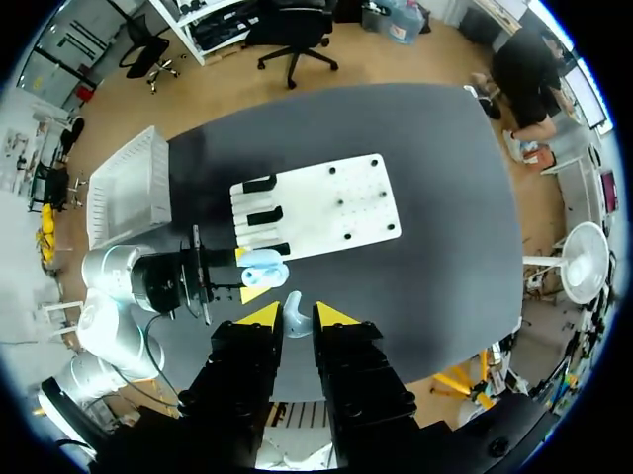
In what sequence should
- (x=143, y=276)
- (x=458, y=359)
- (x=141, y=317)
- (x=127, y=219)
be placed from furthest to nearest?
(x=127, y=219) > (x=141, y=317) > (x=458, y=359) > (x=143, y=276)

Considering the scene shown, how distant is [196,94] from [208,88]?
11.5 cm

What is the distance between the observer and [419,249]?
1.140 feet

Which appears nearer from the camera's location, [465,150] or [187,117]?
[465,150]

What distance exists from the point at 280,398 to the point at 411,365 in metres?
0.299

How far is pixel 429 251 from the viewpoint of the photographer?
0.345 meters

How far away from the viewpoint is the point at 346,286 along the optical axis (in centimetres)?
35.9

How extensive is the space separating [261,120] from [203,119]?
1.215 m

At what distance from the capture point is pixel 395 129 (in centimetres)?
36.5

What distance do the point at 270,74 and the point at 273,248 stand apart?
148.0 cm

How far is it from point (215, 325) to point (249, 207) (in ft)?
0.857

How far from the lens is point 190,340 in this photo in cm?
38.7

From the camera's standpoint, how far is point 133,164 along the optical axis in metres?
0.429

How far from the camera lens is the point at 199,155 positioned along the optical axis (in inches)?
16.20

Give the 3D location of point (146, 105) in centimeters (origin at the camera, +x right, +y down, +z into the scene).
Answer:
(-157.2, -124.8, 135.1)

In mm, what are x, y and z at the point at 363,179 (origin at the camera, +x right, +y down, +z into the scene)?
(106, -92, 361)

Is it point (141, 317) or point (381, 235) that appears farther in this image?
point (141, 317)

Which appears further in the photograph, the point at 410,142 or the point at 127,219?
the point at 127,219

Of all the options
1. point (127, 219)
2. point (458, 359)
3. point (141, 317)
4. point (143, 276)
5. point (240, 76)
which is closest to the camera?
point (143, 276)

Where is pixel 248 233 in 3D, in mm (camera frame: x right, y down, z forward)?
(-103, 6, 378)

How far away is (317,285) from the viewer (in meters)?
0.364

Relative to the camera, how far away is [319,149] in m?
0.379

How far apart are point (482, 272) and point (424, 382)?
1381 millimetres
